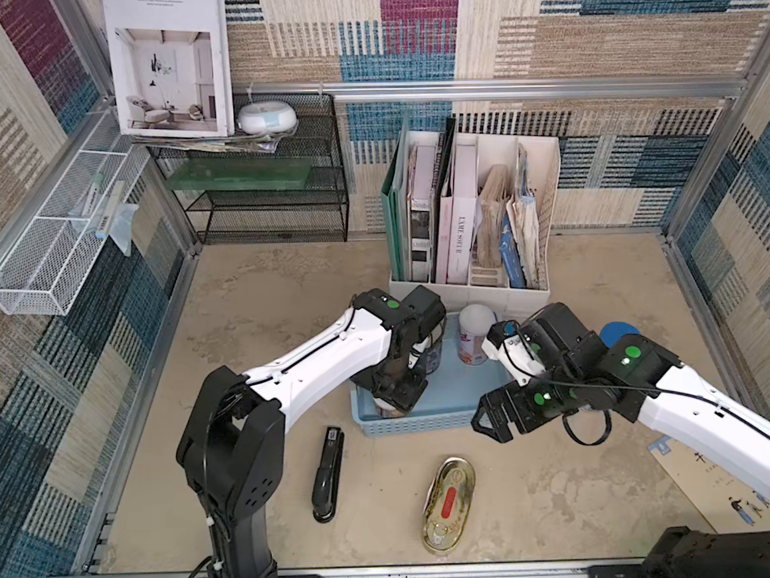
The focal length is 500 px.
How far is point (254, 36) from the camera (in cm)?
88.6
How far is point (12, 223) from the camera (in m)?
0.71
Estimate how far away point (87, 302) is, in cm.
88.3
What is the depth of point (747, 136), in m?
0.99
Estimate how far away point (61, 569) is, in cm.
80.6
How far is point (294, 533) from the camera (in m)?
0.82
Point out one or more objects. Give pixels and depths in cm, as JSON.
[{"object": "Inedia white magazine", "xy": [166, 8], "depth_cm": 77.4}, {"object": "black stapler", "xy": [325, 489], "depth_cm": 81.6}, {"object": "green folder", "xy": [394, 193], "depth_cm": 86.7}, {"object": "pink book", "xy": [457, 228], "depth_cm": 97.7}, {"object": "black wire shelf", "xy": [279, 174], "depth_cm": 104.8}, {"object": "green tray on shelf", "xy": [259, 174], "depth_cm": 104.1}]
